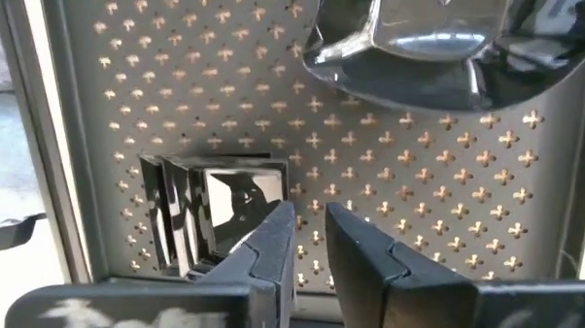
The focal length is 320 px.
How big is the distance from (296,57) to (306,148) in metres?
0.04

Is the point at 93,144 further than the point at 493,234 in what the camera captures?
Yes

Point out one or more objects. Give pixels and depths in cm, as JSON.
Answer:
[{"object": "small square plate", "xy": [215, 211], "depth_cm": 16.0}, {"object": "larger angular plate", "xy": [443, 41], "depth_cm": 12.3}]

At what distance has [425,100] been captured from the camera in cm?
11.3

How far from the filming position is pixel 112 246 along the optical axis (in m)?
0.18

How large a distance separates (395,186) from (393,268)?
8.2 centimetres

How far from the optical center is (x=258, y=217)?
0.16 meters

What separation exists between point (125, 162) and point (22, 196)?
42.0 centimetres

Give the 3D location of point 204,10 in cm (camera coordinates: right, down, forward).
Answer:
(-3.9, -6.9, 14.0)

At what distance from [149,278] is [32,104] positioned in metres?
0.12

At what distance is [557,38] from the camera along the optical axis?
0.354 ft

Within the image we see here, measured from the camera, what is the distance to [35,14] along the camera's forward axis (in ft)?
0.51

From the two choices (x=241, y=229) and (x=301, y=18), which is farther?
(x=241, y=229)

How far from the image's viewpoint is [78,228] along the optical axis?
179mm

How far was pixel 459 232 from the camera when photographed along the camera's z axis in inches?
5.57

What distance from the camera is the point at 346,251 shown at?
85 millimetres

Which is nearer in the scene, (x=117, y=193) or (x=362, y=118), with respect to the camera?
(x=362, y=118)

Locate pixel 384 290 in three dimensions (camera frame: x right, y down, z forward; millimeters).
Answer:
(18, 25, 63)
